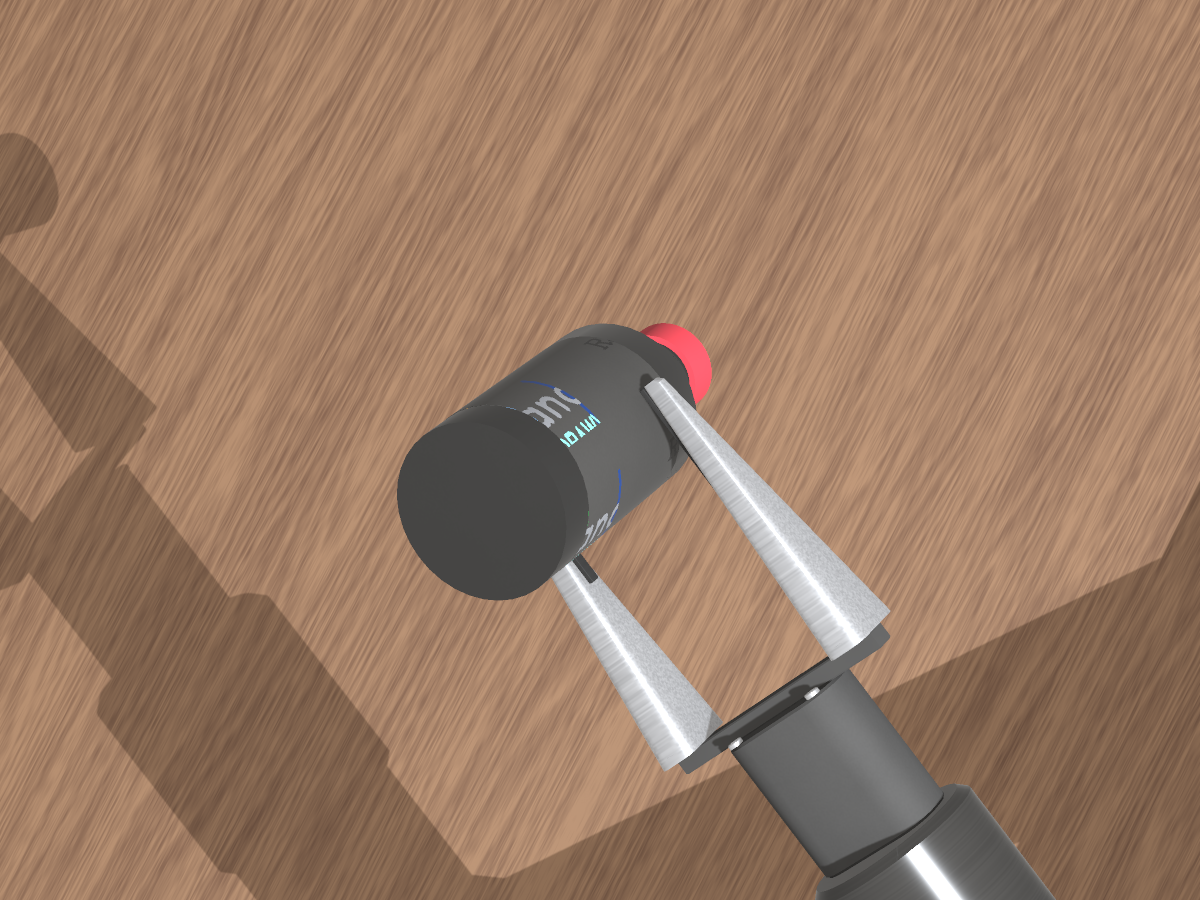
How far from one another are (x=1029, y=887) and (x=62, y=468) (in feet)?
3.46

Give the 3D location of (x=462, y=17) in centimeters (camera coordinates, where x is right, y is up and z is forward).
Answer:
(-8.2, 25.7, 200.7)

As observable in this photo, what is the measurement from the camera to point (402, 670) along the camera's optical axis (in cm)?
197.6

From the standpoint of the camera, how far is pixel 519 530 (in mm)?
992

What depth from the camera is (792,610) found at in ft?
6.49

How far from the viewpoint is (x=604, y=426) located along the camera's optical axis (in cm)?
101.2

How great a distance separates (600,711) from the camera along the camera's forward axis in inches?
77.72

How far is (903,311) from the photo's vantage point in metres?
1.99

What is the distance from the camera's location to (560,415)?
100.1 centimetres

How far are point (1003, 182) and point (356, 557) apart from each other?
0.44m

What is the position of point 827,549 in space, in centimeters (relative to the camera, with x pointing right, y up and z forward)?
(7.0, -3.0, 103.4)

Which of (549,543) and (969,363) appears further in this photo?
(969,363)

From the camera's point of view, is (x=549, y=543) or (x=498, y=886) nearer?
(x=549, y=543)

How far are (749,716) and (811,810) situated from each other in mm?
35

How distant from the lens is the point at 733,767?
1971 mm

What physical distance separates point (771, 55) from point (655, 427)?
3.282 feet

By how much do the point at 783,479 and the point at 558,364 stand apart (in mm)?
964

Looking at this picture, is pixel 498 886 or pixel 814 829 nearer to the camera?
pixel 814 829

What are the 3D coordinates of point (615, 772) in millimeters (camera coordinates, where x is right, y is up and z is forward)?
(9, -188, 1971)

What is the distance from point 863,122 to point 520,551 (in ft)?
3.44

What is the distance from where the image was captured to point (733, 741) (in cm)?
105.5
